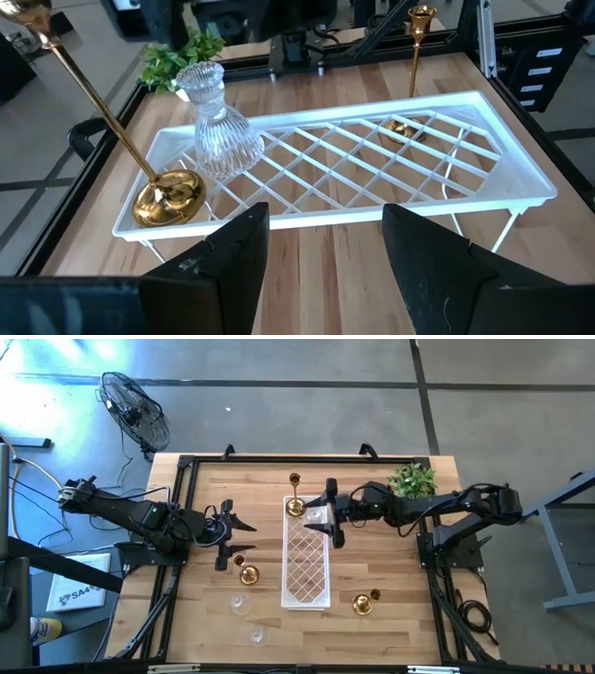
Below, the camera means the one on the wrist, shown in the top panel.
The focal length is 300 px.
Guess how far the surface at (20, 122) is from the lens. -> 2.627 m
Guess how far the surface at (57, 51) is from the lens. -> 0.166 m
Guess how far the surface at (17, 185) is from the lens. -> 2.033 m
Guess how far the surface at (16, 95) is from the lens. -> 3.026 m
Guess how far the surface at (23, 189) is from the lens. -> 2.002 m
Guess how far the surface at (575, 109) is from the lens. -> 1.742 m
